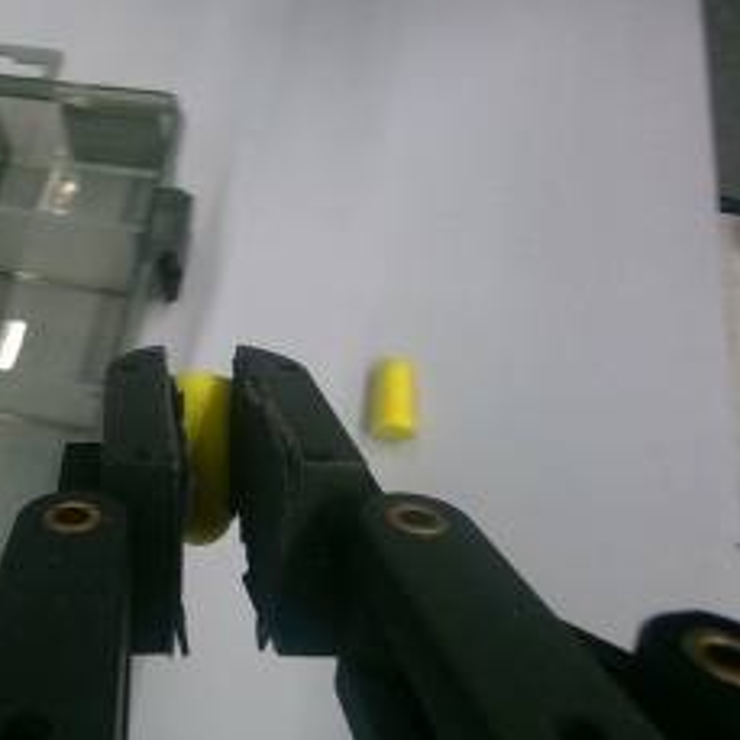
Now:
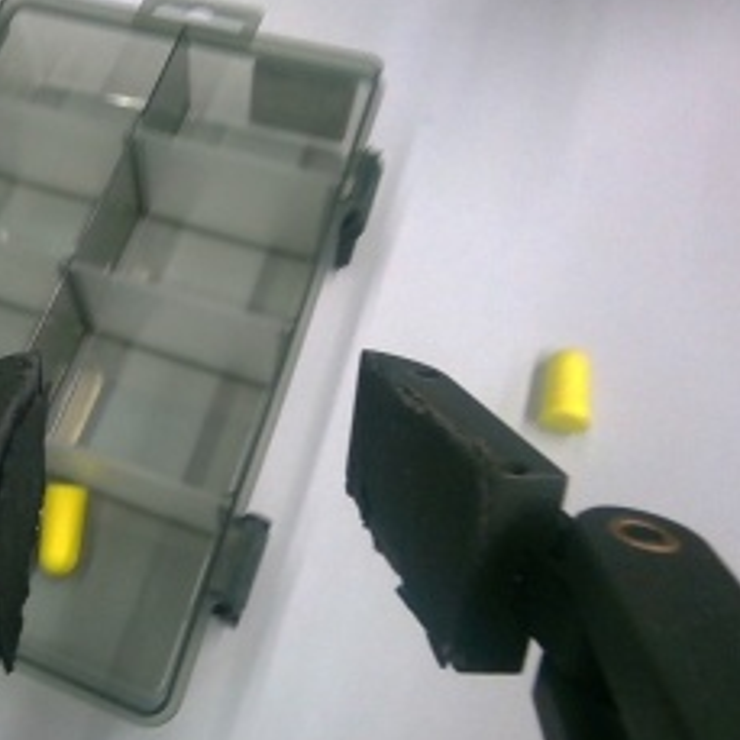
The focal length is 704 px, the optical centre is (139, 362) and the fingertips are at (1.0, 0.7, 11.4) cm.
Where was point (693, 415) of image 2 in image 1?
[511, 410]
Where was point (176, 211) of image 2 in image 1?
[3, 264]
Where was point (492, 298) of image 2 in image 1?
[322, 312]
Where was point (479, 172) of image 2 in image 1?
[301, 183]
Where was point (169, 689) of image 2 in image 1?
out of view
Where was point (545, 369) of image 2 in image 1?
[375, 381]
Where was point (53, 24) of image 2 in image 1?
out of view
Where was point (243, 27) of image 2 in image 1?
[44, 73]
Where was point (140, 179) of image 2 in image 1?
out of view
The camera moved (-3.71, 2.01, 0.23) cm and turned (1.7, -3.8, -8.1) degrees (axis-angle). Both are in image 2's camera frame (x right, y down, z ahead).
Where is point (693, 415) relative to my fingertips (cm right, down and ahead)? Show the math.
Match in image 1: (511, 410)
Lens distortion: small
Without the rotation = (511, 410) rotated by (-1.7, 3.8, 8.1) degrees = (562, 491)
Parallax in x = 562 - 693 = -131 px
Pixels from centre = 562 - 139 = 423 px
Depth = (focal length · move right - pixels from centre · move ahead) / parallax = (704 · (-3.71) - 423 · 0.23) / (-131) = (-2611.84 - 97.29) / (-131) = -2709.13 / (-131) = 20.7 cm
Right of the camera ≈ 16.5 cm
Down from the camera ≈ 1.6 cm
Offset = (right, down, depth) - fingertips = (16.5, 1.6, 20.7) - (1.0, 0.7, 11.4) = (15.5, 0.9, 9.3) cm
Between the fingers? no
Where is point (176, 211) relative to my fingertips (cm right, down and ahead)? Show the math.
Match in image 1: (3, 264)
Lens distortion: small
Without the rotation = (3, 264) rotated by (-1.7, 3.8, 8.1) degrees = (65, 271)
Parallax in x = 65 - 176 = -111 px
Pixels from centre = 65 - 139 = -74 px
Depth = (focal length · move right - pixels from centre · move ahead) / parallax = (704 · (-3.71) - (-74) · 0.23) / (-111) = (-2611.84 - (-17.02)) / (-111) = -2594.82 / (-111) = 23.4 cm
Right of the camera = (x - centre x) · depth / focal length = (176 - 139) · 23.4 / 704 = 1.2 cm
Down from the camera = (y - centre y) · depth / focal length = (211 - 362) · 23.4 / 704 = -5.0 cm
Offset = (right, down, depth) - fingertips = (1.2, -5.0, 23.4) - (1.0, 0.7, 11.4) = (0.2, -5.7, 12.0) cm
Between the fingers? no
